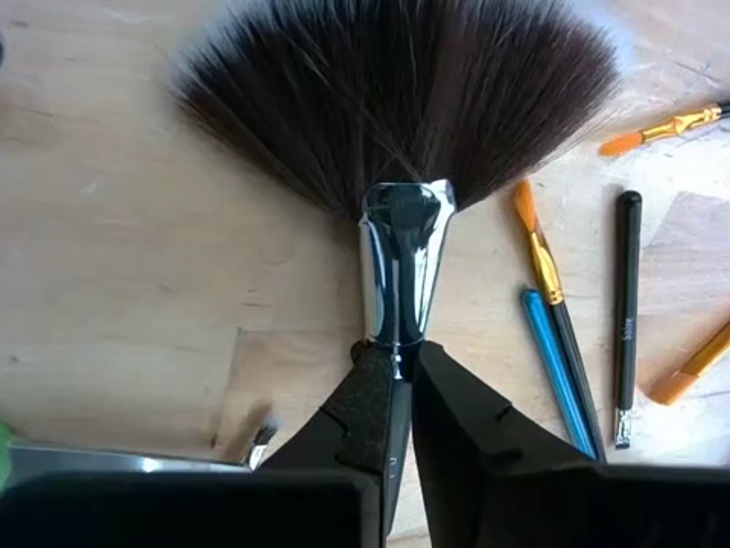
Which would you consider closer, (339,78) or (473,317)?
(339,78)

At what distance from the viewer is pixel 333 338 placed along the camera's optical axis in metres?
0.11

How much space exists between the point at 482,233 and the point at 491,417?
0.181 ft

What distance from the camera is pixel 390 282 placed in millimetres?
97

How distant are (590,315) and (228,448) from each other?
11.4cm

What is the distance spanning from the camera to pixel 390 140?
88 mm

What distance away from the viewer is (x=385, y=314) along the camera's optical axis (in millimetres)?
100

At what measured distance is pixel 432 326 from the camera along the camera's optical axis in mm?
125

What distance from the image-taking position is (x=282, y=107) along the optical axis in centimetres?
7.9

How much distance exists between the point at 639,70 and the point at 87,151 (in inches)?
4.41

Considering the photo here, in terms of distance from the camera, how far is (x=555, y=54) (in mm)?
96

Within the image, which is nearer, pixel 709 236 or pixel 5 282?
pixel 5 282

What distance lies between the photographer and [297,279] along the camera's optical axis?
0.10 meters

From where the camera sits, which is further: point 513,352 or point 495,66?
point 513,352

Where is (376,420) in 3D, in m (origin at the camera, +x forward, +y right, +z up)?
(0.070, 0.002, -0.021)

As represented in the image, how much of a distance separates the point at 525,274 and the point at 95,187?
0.10m

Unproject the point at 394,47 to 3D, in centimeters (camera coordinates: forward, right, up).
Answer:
(8.2, 0.5, 3.7)

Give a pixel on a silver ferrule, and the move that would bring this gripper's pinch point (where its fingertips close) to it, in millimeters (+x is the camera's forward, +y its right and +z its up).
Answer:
(402, 267), offset (-13, 1, 21)
